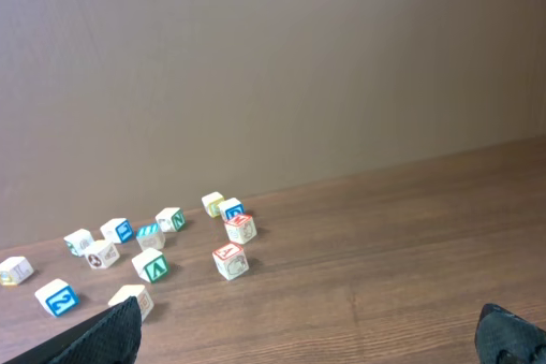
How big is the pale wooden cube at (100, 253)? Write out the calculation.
Real size ≈ 3.9 cm
Endpoints: (93, 243), (109, 265)
Size in the image = √((109 − 93)² + (265 − 243)²) = 27 px
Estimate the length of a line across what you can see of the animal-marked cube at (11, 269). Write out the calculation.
Real size ≈ 4.1 cm
Endpoints: (5, 260), (20, 282)
Size in the image = √((20 − 5)² + (282 − 260)²) = 27 px
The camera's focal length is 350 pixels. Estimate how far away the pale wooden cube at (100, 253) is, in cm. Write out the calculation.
Distance = focal length × real size ÷ size in the image = 350 × 3.9 ÷ 27 = 50.6 cm
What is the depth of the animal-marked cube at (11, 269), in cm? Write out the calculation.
Distance = focal length × real size ÷ size in the image = 350 × 4.1 ÷ 27 = 53.1 cm
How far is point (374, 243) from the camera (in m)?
0.445
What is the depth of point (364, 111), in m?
0.596
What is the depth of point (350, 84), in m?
0.575
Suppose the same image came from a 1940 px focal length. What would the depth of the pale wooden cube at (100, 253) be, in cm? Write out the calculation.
Distance = focal length × real size ÷ size in the image = 1940 × 3.9 ÷ 27 = 280.2 cm
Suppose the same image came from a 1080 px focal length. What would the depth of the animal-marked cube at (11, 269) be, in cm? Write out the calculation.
Distance = focal length × real size ÷ size in the image = 1080 × 4.1 ÷ 27 = 164.0 cm
